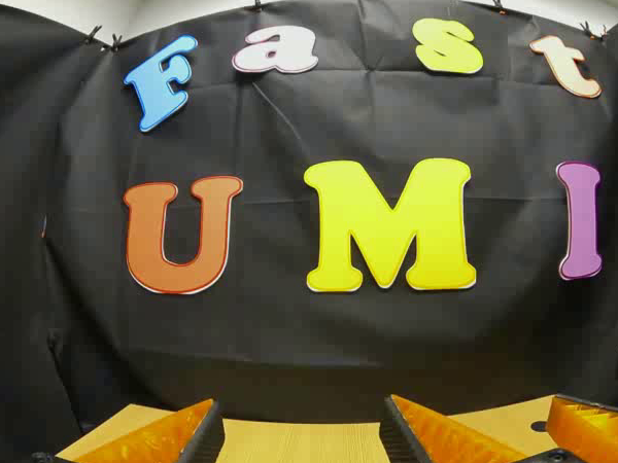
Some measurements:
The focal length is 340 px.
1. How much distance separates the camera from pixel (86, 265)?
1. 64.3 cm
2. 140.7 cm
1
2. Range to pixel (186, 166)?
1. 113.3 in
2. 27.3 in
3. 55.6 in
2
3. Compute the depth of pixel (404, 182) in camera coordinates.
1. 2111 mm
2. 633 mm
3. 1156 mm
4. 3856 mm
2
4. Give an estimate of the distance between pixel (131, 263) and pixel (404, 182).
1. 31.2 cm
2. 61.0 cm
2
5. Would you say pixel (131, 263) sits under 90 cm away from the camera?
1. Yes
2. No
1
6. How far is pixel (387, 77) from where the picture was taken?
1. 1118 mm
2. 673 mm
2
